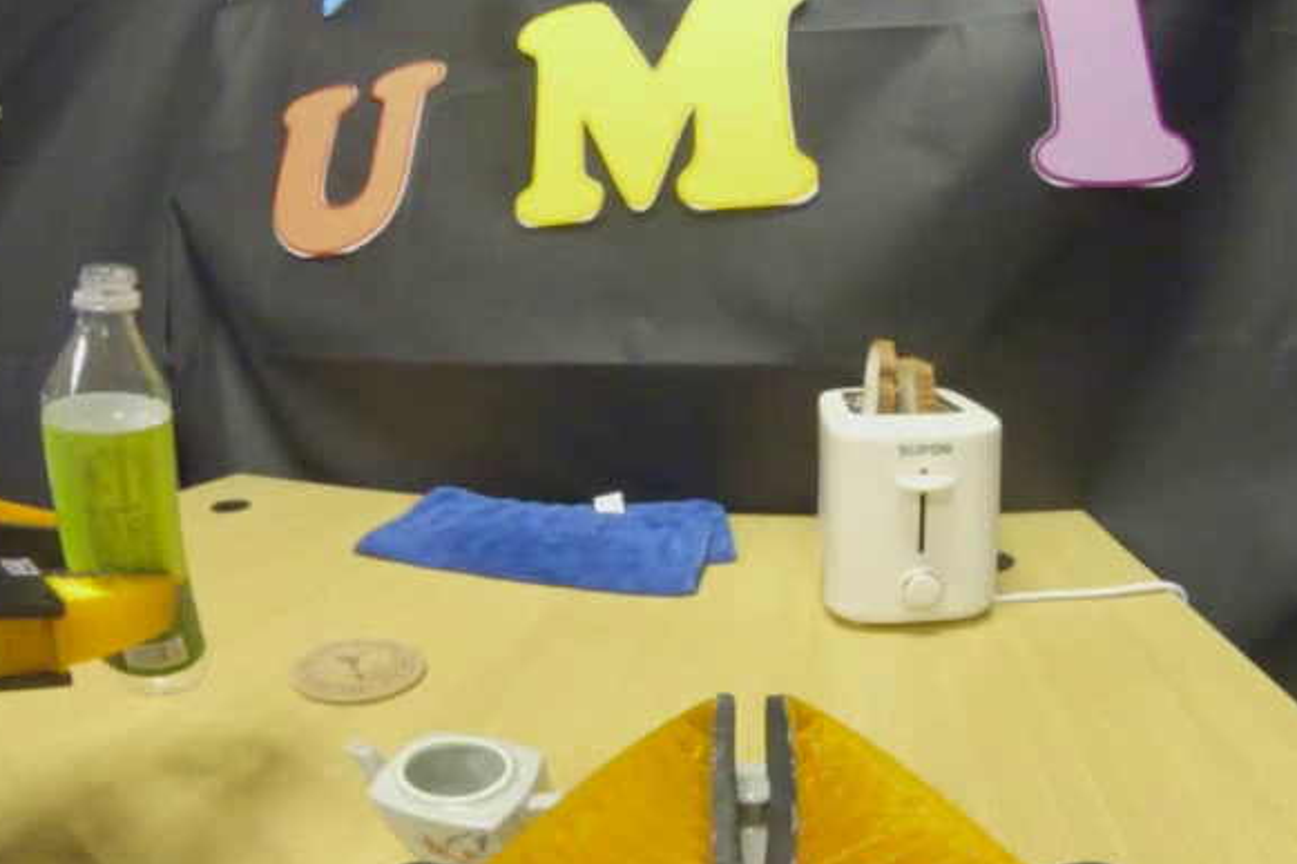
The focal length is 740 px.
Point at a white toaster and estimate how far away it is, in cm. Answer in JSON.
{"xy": [905, 463], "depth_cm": 48.4}
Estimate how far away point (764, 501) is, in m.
0.812
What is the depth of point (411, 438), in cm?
94.0
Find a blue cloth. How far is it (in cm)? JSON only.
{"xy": [637, 552], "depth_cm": 65.5}
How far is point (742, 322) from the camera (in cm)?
76.8
